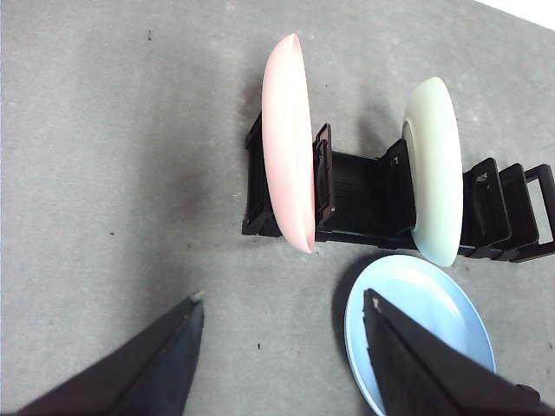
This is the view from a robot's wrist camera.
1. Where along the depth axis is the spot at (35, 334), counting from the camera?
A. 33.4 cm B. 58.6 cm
A. 33.4 cm
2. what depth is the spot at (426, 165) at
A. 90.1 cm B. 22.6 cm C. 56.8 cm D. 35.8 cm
D. 35.8 cm
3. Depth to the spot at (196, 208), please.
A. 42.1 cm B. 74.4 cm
A. 42.1 cm
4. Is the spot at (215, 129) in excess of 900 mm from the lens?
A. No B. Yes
A. No
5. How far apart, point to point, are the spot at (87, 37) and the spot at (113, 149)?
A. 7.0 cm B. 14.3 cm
B. 14.3 cm
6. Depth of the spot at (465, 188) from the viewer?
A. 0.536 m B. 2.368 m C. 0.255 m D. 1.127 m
A. 0.536 m
